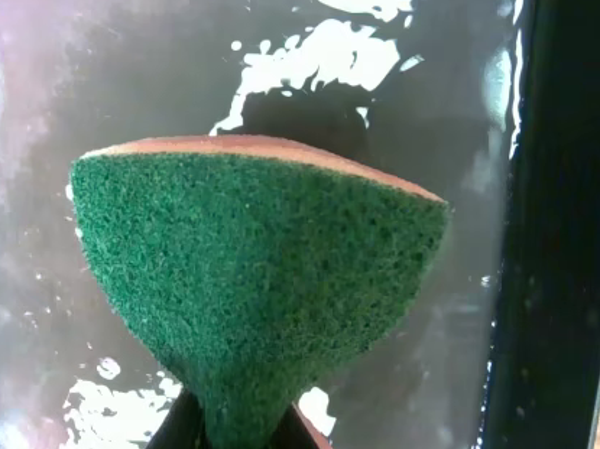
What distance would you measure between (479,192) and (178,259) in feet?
0.34

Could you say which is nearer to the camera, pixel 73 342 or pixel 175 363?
pixel 175 363

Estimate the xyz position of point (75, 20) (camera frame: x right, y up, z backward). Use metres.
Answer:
(-0.066, 0.061, -0.131)

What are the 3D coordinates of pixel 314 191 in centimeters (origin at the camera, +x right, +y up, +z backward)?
(0.2, 0.5, -6.8)

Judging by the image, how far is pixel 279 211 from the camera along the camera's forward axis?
67 mm

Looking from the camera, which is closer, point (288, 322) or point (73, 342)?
point (288, 322)

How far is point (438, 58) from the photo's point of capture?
0.447 ft

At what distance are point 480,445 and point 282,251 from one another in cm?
12.8

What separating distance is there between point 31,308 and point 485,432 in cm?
15.4

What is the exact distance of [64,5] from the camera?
0.13 meters

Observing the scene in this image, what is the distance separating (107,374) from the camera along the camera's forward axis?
15.3 centimetres

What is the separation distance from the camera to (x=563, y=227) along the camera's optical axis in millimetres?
126

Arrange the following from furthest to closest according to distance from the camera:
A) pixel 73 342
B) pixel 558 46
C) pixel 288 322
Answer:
1. pixel 73 342
2. pixel 558 46
3. pixel 288 322

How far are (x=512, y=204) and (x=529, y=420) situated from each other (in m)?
0.06

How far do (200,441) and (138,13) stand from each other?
11.8 cm

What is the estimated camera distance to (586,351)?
0.385ft

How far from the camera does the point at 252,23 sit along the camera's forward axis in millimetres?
133

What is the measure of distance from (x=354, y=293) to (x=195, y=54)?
0.310 feet

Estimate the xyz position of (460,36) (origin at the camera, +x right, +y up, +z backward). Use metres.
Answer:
(0.043, 0.051, -0.135)

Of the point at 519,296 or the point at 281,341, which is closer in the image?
the point at 281,341

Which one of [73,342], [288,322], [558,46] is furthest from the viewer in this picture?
[73,342]

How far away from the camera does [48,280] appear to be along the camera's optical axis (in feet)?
0.48

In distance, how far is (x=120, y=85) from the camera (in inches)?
5.32
